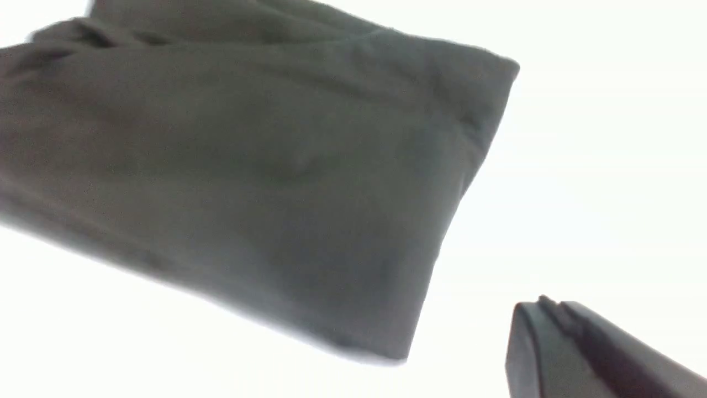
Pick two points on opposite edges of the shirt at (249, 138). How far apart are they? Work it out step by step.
Actual span ≈ 34.8 cm
Edges: (10, 47), (453, 216)
Span in pixels = √((453 - 10)² + (216 - 47)²) = 474 px
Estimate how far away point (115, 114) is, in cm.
33.9
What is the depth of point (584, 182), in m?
0.35
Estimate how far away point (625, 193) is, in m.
0.35
